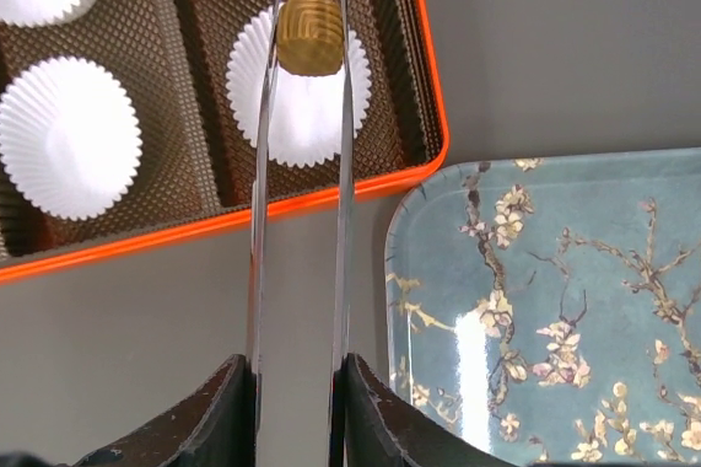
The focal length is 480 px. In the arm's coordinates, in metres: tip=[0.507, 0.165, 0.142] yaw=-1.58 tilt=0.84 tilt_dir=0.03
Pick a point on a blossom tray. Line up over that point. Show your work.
Blossom tray: at (584, 235)
Going straight down, the gripper lands at: (308, 329)
Error right in the picture ~ 0.148 m
Error up in the picture ~ 0.051 m
Picture right, in the arm's axes = (cos(yaw), sin(yaw)) = (cos(-1.58), sin(-1.58)) = (-0.009, -1.000)
Picture up, in the arm's axes = (-sin(yaw), cos(yaw)) = (1.000, -0.009)
Move = error right * picture right + error up * picture up = 0.148 * (-0.009, -1.000) + 0.051 * (1.000, -0.009) = (0.050, -0.148) m
Target = tip + move = (0.507, 0.165) + (0.050, -0.148) = (0.557, 0.017) m
Length of the move = sqrt(0.050**2 + (-0.148)**2) = 0.156 m
Lined up before moving (within 0.02 m)? 0.156 >= 0.02, so no
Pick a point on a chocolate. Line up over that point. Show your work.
Chocolate: at (308, 22)
Going straight down, the gripper lands at: (308, 329)
Error right in the picture ~ 0.003 m
Error up in the picture ~ 0.109 m
Picture right, in the arm's axes = (cos(yaw), sin(yaw)) = (cos(-1.58), sin(-1.58)) = (-0.009, -1.000)
Picture up, in the arm's axes = (-sin(yaw), cos(yaw)) = (1.000, -0.009)
Move = error right * picture right + error up * picture up = 0.003 * (-0.009, -1.000) + 0.109 * (1.000, -0.009) = (0.109, -0.004) m
Target = tip + move = (0.507, 0.165) + (0.109, -0.004) = (0.616, 0.161) m
Length of the move = sqrt(0.109**2 + (-0.004)**2) = 0.109 m
Lined up before moving (within 0.02 m)? 0.109 >= 0.02, so no
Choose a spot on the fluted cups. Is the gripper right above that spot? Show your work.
Fluted cups: at (69, 121)
Going straight down, the gripper lands at: (308, 329)
Error right in the picture ~ -0.114 m
Error up in the picture ~ 0.102 m
Picture right, in the arm's axes = (cos(yaw), sin(yaw)) = (cos(-1.58), sin(-1.58)) = (-0.009, -1.000)
Picture up, in the arm's axes = (-sin(yaw), cos(yaw)) = (1.000, -0.009)
Move = error right * picture right + error up * picture up = -0.114 * (-0.009, -1.000) + 0.102 * (1.000, -0.009) = (0.103, 0.113) m
Target = tip + move = (0.507, 0.165) + (0.103, 0.113) = (0.610, 0.278) m
Length of the move = sqrt(0.103**2 + 0.113**2) = 0.153 m
Lined up (within 0.02 m)? 0.153 >= 0.02, so no
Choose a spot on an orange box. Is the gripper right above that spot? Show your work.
Orange box: at (162, 235)
Going straight down, the gripper lands at: (308, 329)
Error right in the picture ~ -0.063 m
Error up in the picture ~ 0.045 m
Picture right, in the arm's axes = (cos(yaw), sin(yaw)) = (cos(-1.58), sin(-1.58)) = (-0.009, -1.000)
Picture up, in the arm's axes = (-sin(yaw), cos(yaw)) = (1.000, -0.009)
Move = error right * picture right + error up * picture up = -0.063 * (-0.009, -1.000) + 0.045 * (1.000, -0.009) = (0.046, 0.063) m
Target = tip + move = (0.507, 0.165) + (0.046, 0.063) = (0.553, 0.228) m
Length of the move = sqrt(0.046**2 + 0.063**2) = 0.078 m
Lined up (within 0.02 m)? 0.078 >= 0.02, so no
